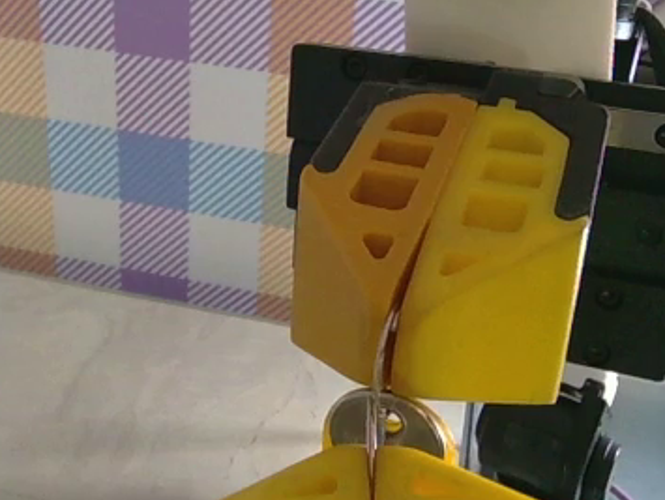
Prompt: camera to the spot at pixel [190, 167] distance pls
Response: 84.3 centimetres.

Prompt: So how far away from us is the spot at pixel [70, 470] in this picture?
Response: 58.4 centimetres.

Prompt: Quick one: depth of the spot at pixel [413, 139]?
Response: 13.6 centimetres.

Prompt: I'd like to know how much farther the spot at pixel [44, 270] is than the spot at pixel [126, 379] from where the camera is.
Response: 25.7 centimetres.

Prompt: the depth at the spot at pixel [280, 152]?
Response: 80.9 centimetres.

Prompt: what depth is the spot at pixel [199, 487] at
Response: 57.8 centimetres.

